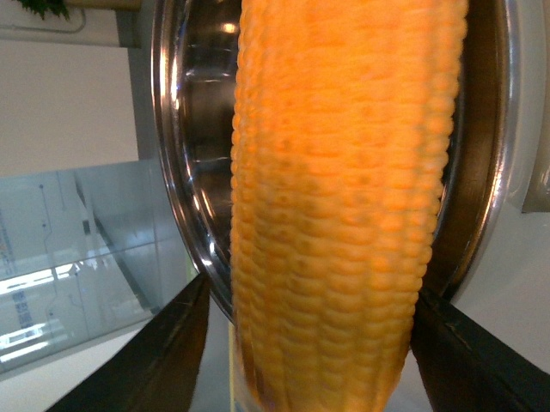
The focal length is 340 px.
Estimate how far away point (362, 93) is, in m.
0.065
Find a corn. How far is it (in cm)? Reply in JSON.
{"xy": [336, 215], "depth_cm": 7.0}
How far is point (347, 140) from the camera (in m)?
0.067
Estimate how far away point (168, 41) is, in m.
0.228
